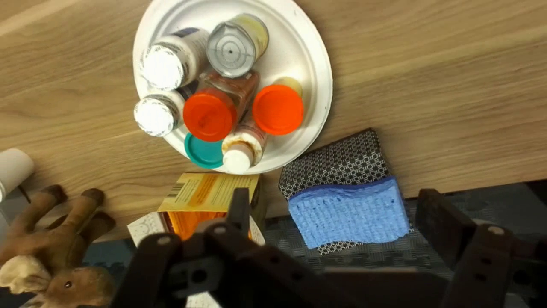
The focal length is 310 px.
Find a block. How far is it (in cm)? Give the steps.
Pixel: (336, 163)
Edges: (279, 189), (381, 151)
Apparent size = √((381 − 279)² + (189 − 151)²) = 109 px
Real size ≈ 11.4 cm
Depth = focal length × real size ÷ apparent size = 310 × 11.4 ÷ 109 = 32.4 cm
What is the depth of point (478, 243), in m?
0.103
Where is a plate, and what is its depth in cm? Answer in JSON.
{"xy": [295, 55], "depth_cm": 32.5}
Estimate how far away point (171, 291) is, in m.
0.100
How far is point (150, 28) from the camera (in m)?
0.321
